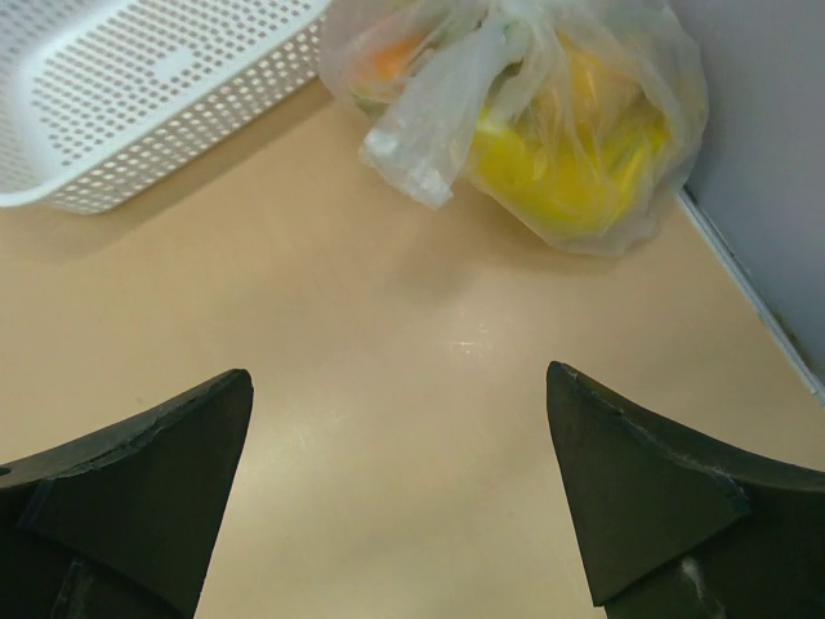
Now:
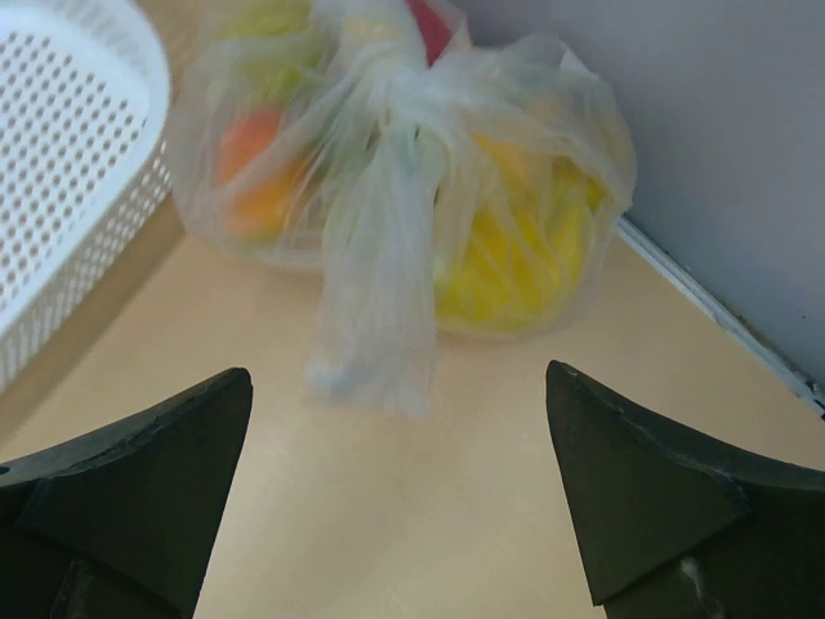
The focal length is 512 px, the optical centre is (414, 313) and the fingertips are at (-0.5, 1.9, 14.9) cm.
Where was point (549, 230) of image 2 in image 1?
[606, 146]
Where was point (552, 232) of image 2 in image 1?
[608, 150]
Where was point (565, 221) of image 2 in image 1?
[625, 151]
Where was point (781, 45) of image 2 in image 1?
out of view
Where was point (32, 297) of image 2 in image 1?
[176, 112]
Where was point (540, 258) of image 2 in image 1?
[591, 164]
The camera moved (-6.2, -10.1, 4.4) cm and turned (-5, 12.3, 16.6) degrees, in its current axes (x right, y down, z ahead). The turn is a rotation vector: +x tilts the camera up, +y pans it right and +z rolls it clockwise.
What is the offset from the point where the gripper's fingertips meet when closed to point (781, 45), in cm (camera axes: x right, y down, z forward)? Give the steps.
In image 1: out of view, so can't triangulate
Estimated depth ≈ 22.0 cm
Right of the camera ≈ 16.0 cm
Down from the camera ≈ -11.7 cm
Offset = (right, down, depth) − fingertips = (16.0, -11.7, 22.0) − (-0.5, 1.9, 14.9) = (16.5, -13.6, 7.1) cm
Would closing now pinch that exact spot? no
